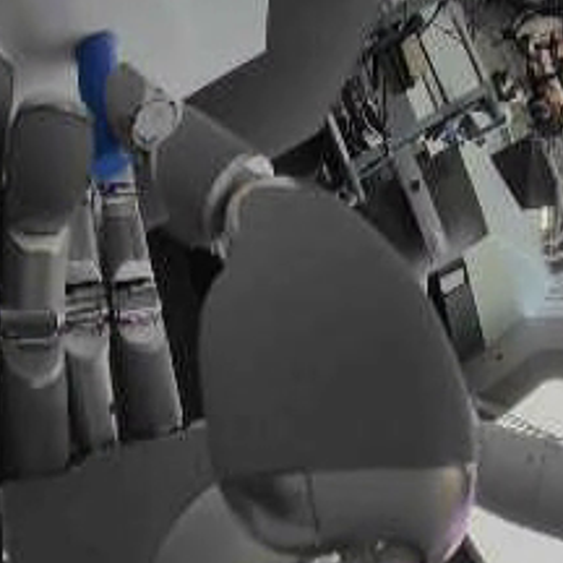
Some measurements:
> How far is it from the spot at pixel column 428, row 199 over to the spot at pixel column 168, row 63, in millimetres? Use a full sentence.
The spot at pixel column 428, row 199 and the spot at pixel column 168, row 63 sit about 1287 millimeters from each other.
> Find the real distance, not the image one, between the spot at pixel column 465, row 194 and the spot at pixel column 402, row 82. I need it in millimetres. Use a full sentence.
The spot at pixel column 402, row 82 lies at a distance from the spot at pixel column 465, row 194 of about 414 millimeters.
> Relative to the camera, is the spot at pixel column 327, row 95 nearer than the spot at pixel column 204, row 40?
no
> Depth to the spot at pixel column 402, row 82, please. I need it in millimetres. Use a full sentence.
The spot at pixel column 402, row 82 is at a depth of 1250 millimeters.
> Find the distance between the spot at pixel column 168, row 63 and the camera. I need it in millimetres. Use a full sentence.
From the viewpoint of this photo, the spot at pixel column 168, row 63 is 164 millimeters away.
> The spot at pixel column 162, row 56: more than 300 millimeters from the lens or not?
no
> Let me know the depth of the spot at pixel column 428, row 199. I need it in millimetres. Use a full sentence.
The image puts the spot at pixel column 428, row 199 at a depth of 1285 millimeters.
> What depth does the camera see the spot at pixel column 465, row 194 at, in millimetres? Use a full sentence.
The spot at pixel column 465, row 194 appears at a camera distance of 1300 millimeters.
